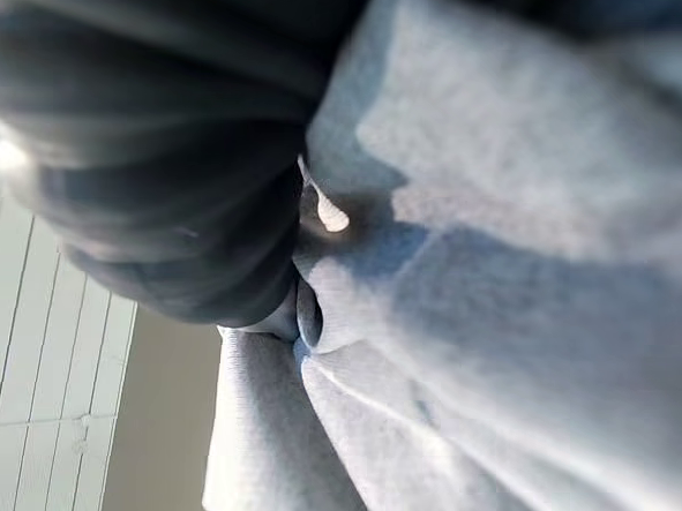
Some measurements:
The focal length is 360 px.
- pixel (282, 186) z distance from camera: 7.6 cm
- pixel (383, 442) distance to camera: 8.4 cm
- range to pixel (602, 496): 6.3 cm
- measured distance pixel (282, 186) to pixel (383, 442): 6.3 cm
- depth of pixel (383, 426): 8.6 cm
